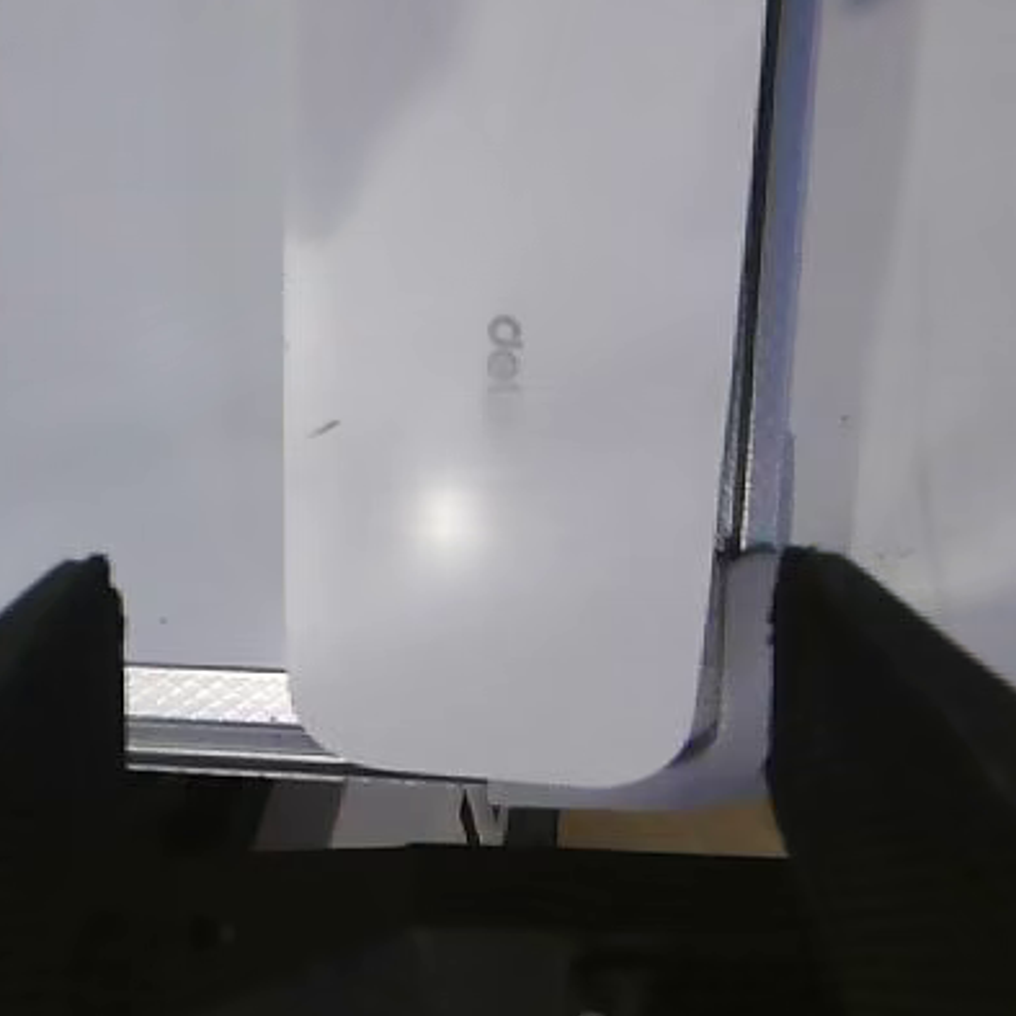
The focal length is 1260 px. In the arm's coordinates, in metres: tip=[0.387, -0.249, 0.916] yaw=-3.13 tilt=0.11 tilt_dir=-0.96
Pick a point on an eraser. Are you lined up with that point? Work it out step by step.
Eraser: at (511, 315)
Going straight down, the gripper lands at: (458, 425)
Error right in the image: about 0.007 m
Error up in the image: about 0.016 m
Image right, in the arm's axes = (cos(yaw), sin(yaw)) = (cos(-3.13), sin(-3.13)) = (-1.000, -0.012)
Image up, in the arm's axes = (-sin(yaw), cos(yaw)) = (0.012, -1.000)
Move = error right * image right + error up * image up = 0.007 * (-1.000, -0.012) + 0.016 * (0.012, -1.000) = (-0.007, -0.016) m
New position = tip + move = (0.387, -0.249) + (-0.007, -0.016) = (0.380, -0.265) m
Length of the move = sqrt((-0.007)^2 + (-0.016)^2) = 0.017 m
Lined up (within 0.02 m)? 0.017 < 0.02, so yes
